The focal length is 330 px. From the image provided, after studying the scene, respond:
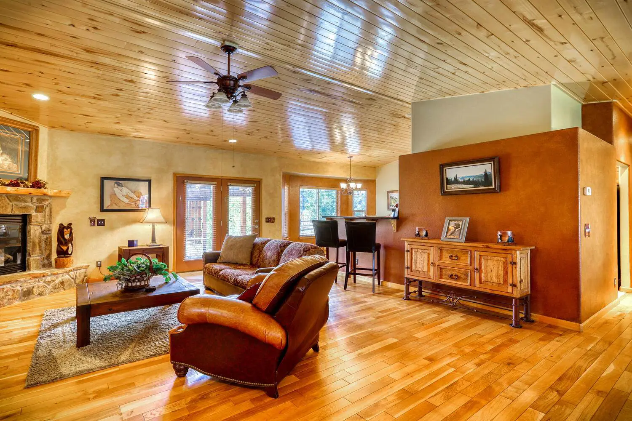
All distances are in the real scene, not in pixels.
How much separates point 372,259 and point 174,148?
4.29m

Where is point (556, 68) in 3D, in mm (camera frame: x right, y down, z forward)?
(2530, -1497, 3445)

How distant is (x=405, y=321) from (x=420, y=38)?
2.84 metres

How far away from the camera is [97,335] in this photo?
3.16 metres

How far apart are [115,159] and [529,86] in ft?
20.9

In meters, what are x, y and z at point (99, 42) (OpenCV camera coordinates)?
(-1.86, -1.45, 2.82)

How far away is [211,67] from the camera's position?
263 cm

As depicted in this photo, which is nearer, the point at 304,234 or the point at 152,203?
the point at 152,203

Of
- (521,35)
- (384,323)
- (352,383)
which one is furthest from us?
(384,323)

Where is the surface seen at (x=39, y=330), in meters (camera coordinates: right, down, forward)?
(-2.78, 1.21, 3.30)

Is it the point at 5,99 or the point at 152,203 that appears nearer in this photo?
the point at 5,99

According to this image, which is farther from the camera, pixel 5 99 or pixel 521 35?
pixel 5 99

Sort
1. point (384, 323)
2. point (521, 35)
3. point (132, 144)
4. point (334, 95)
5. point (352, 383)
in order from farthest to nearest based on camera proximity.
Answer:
point (132, 144) > point (334, 95) > point (384, 323) > point (521, 35) > point (352, 383)

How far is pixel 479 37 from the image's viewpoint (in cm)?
285

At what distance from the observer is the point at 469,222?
166 inches

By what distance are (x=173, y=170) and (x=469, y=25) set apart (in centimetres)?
546

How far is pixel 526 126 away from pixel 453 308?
94.7 inches

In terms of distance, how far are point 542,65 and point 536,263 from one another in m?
2.12

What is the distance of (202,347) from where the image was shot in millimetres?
2285

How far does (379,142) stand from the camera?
674 centimetres

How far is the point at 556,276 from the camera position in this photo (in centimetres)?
353

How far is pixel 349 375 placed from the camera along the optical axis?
2412 millimetres

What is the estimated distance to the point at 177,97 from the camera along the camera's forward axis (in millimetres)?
4090
